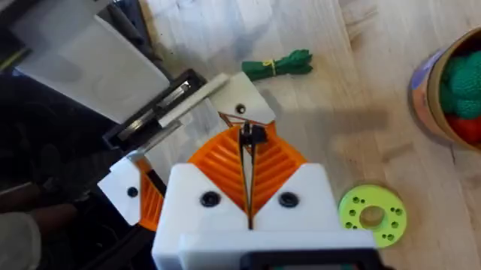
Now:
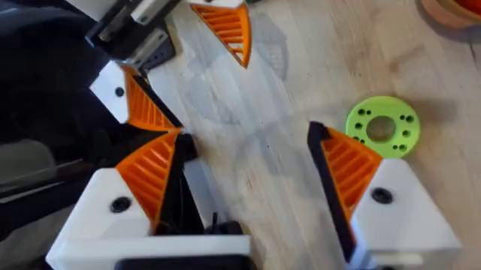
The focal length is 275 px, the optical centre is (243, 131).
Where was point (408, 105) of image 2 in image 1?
[397, 197]
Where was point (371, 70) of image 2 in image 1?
[366, 159]
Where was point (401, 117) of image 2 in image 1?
[391, 209]
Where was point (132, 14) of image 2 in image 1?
[160, 120]
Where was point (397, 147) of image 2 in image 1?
[386, 236]
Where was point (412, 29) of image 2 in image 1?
[404, 128]
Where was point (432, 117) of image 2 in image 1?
[416, 210]
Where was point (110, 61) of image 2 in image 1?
[124, 158]
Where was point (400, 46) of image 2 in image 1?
[392, 142]
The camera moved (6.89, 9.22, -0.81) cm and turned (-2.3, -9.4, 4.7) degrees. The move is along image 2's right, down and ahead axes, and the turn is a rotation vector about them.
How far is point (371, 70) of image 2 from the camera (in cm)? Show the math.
In image 1: (366, 159)
Lens distortion: small
With the camera's turn undone = (366, 159) rotated by (2.3, 9.4, -4.7) degrees = (426, 137)
Disparity in y = 137 − 70 = 67 px
Pixels from centre = 137 − 131 = 6 px
Depth = (focal length × move down − pixels from centre × move ahead) / disparity = (275 × 9.22 − 6 × (-0.81)) / 67 = (2535.5 − (-4.86)) / 67 = 2540.36 / 67 = 37.9 cm
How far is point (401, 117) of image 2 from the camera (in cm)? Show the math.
In image 1: (391, 209)
Lens distortion: small
With the camera's turn undone = (391, 209) rotated by (2.3, 9.4, -4.7) degrees = (460, 190)
Disparity in y = 190 − 117 = 73 px
Pixels from centre = 190 − 131 = 59 px
Depth = (focal length × move down − pixels from centre × move ahead) / disparity = (275 × 9.22 − 59 × (-0.81)) / 73 = (2535.5 − (-47.79)) / 73 = 2583.29 / 73 = 35.4 cm
